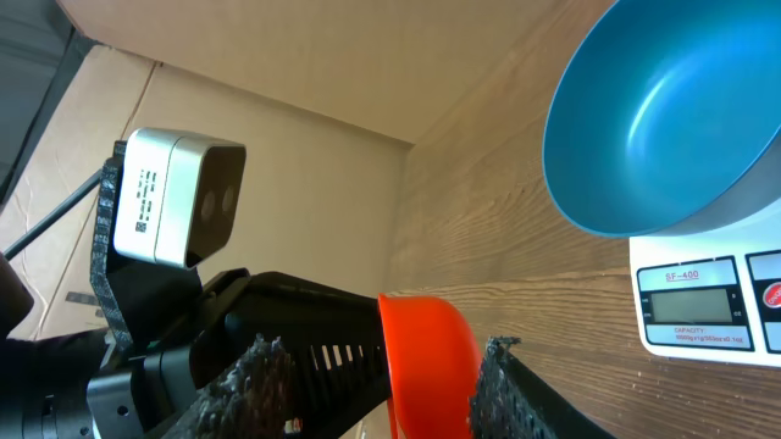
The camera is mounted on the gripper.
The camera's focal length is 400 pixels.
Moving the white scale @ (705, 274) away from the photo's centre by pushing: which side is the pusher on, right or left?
Left.
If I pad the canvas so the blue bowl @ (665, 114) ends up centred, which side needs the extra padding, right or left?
Right.
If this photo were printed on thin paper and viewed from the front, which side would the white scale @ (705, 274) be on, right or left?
Right.
